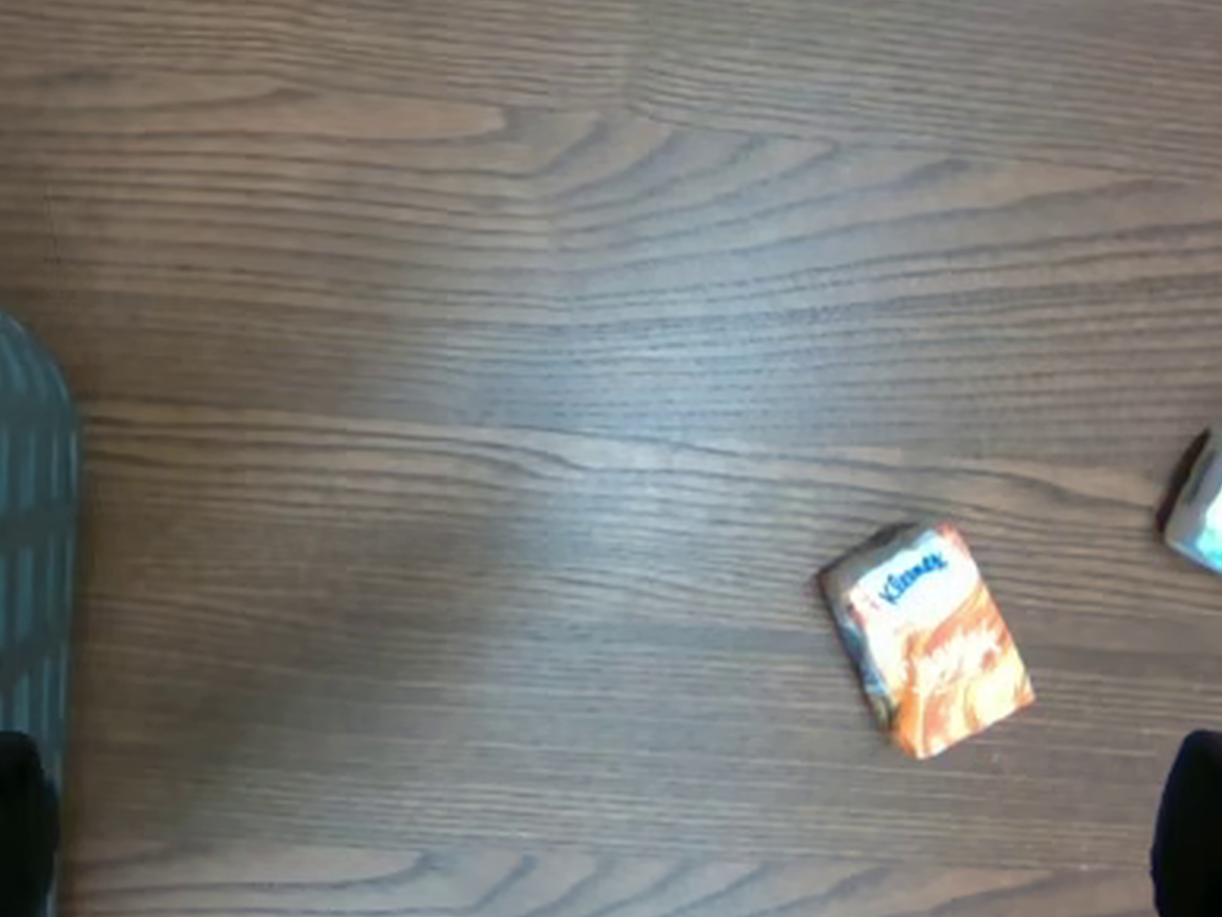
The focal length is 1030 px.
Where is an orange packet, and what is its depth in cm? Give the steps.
Location: (921, 628)
Opposite edges: (876, 539), (973, 733)
Span in pixels = √((973 - 876)² + (733 - 539)²) = 217 px
Actual span ≈ 7.9 cm
Depth = focal length × actual span / span in pixels = 1030 × 7.9 / 217 = 37.5 cm
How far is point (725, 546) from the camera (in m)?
0.400
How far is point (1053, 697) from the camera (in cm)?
41.1
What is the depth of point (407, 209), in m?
0.390
